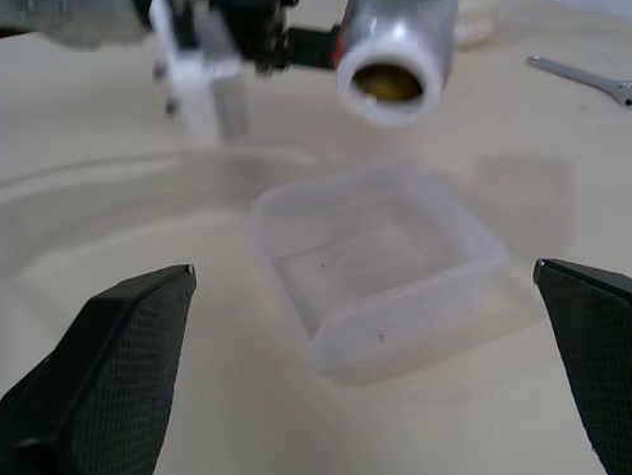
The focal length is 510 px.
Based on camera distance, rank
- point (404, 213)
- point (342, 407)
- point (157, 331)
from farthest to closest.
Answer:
point (404, 213) > point (342, 407) > point (157, 331)

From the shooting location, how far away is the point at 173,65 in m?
0.22

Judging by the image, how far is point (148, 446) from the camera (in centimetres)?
7.7

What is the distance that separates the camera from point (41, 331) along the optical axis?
25.8 cm

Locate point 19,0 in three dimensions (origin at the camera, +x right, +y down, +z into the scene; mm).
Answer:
(-138, -111, 234)

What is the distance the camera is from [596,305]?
0.08 meters

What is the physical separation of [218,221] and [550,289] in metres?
0.25

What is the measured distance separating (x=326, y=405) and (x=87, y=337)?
0.541ft

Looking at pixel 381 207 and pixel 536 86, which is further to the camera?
pixel 536 86

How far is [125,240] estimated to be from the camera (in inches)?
12.32

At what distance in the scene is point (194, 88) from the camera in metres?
0.22

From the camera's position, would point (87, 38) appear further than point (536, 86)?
No

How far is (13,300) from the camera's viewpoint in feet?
0.91

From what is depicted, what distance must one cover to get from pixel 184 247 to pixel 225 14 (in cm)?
13.7

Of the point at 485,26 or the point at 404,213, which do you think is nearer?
the point at 404,213

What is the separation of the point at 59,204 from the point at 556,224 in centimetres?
32.5

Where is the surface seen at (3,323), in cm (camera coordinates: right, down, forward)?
(-16.2, 4.5, 26.3)

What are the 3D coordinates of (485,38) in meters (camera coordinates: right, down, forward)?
(0.188, -0.221, 0.549)

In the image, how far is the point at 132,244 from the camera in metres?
0.31

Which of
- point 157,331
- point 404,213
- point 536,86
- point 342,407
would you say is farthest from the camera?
point 536,86

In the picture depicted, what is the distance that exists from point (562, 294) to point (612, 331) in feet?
0.06

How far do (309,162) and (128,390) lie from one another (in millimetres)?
312

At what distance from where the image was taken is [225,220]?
0.32 m
